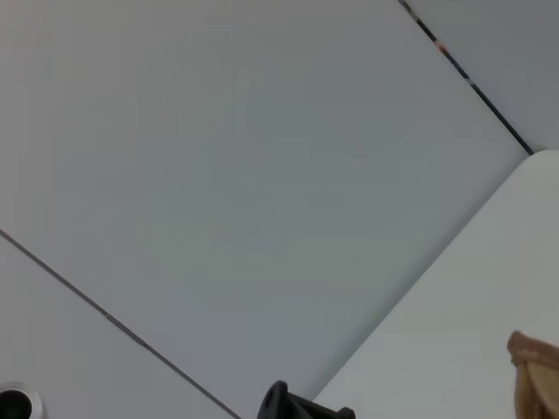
The estimated depth of the spot at pixel (380, 145) from the camera is 71.9 centimetres.
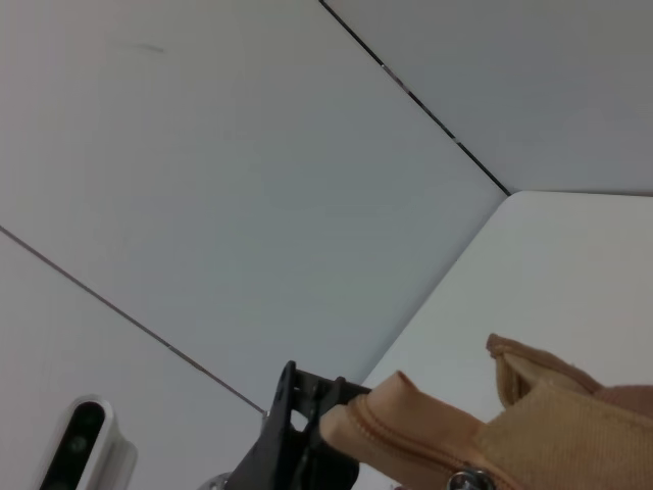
The estimated depth of the spot at pixel (135, 475) from the camera is 68.1 centimetres.
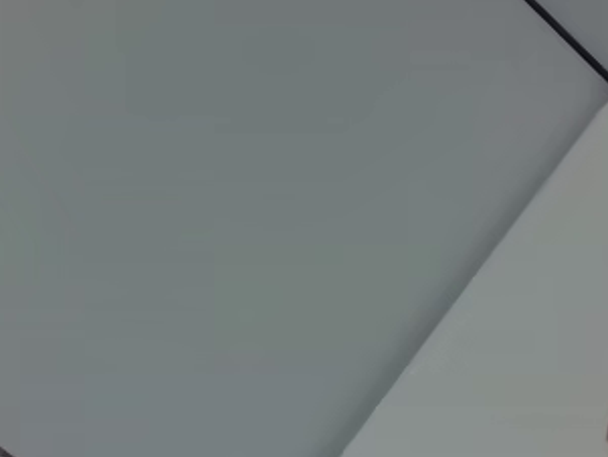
The estimated depth of the spot at pixel (29, 110) from the camera is 65.6 centimetres.
